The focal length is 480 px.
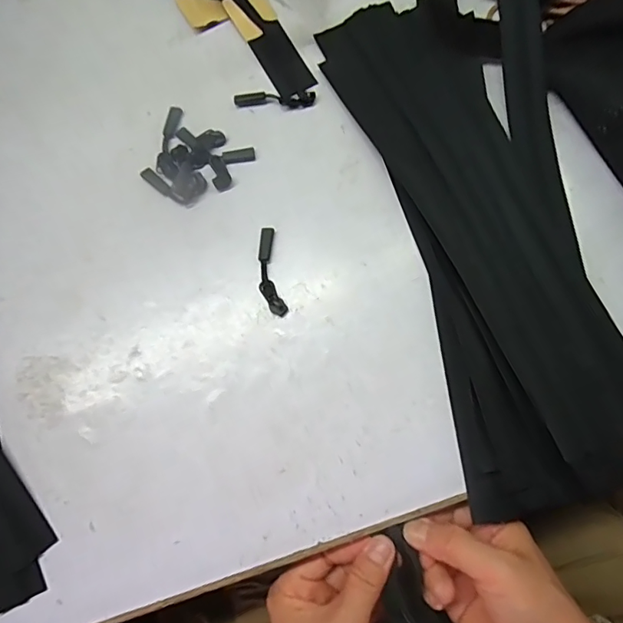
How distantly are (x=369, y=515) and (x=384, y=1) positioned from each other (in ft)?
1.247

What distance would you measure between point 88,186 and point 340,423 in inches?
9.83

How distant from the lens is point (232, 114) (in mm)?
364

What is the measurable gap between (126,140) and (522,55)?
298mm

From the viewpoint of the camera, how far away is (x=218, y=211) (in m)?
0.346

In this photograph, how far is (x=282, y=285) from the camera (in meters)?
0.335

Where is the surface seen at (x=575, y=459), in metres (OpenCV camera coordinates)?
(0.163, 0.091, 0.298)

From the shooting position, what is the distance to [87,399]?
0.319 m

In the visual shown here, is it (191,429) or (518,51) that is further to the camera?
(518,51)

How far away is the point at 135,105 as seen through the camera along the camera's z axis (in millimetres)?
368

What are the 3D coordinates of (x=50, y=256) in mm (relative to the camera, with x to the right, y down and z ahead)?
(-187, -39, 345)

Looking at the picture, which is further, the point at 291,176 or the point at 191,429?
the point at 291,176

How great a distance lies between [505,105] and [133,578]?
0.408 m

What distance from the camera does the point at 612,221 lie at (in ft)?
1.122

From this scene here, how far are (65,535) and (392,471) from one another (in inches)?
8.22

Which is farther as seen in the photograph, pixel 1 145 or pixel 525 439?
pixel 1 145

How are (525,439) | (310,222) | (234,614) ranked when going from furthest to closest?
(234,614), (310,222), (525,439)

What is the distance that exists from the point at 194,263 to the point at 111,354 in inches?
3.27

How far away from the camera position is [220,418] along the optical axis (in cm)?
31.8

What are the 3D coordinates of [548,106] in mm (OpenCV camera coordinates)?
(177, -153, 359)

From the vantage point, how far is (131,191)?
0.351m

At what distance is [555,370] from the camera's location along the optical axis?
311 mm

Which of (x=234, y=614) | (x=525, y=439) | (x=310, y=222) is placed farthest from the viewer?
(x=234, y=614)
